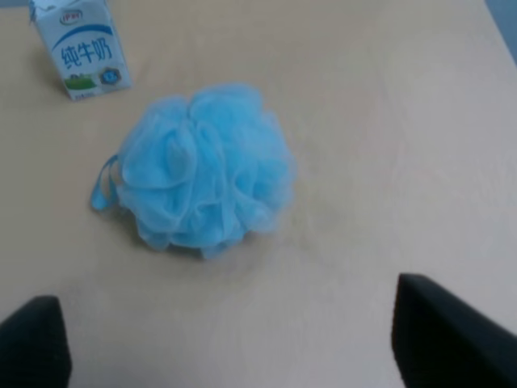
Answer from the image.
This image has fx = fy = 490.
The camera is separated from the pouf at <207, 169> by 34 cm.
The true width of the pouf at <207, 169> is 12 cm.
